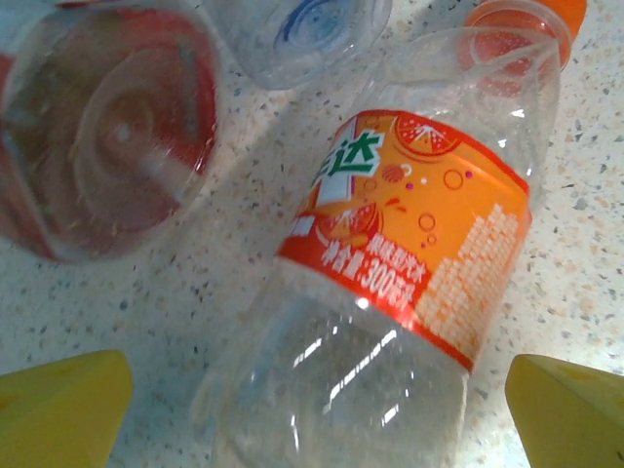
Next, the distance between pixel (446, 97) and the orange-labelled bottle at (409, 253). (in millimetres) Tell me briefly.
Straight-line distance, pixel (446, 97) to the orange-labelled bottle at (409, 253): 38mm.
how far apart pixel (137, 255) and pixel (519, 78)
(in millimetres) Answer in a sentence.
A straight line from pixel (137, 255) to pixel (519, 78) would be 130mm long.
Please compare the orange-labelled bottle at (409, 253) and pixel (137, 255) and say which is nearer to the camera. Answer in a sentence.
When the orange-labelled bottle at (409, 253) and pixel (137, 255) are compared by distance to the camera, the closer is the orange-labelled bottle at (409, 253).
